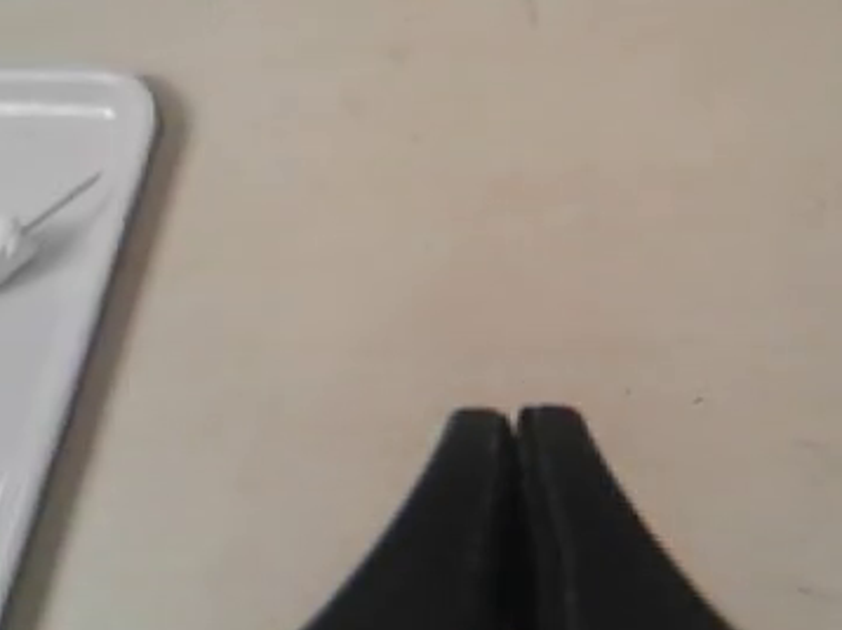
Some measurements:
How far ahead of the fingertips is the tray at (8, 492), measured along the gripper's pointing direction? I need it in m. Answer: About 0.229m, forward only.
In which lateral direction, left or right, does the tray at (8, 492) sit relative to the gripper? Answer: Easy: left.
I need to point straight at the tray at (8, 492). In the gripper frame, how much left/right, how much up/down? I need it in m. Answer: You'd move 0.168m left and 0.160m down.
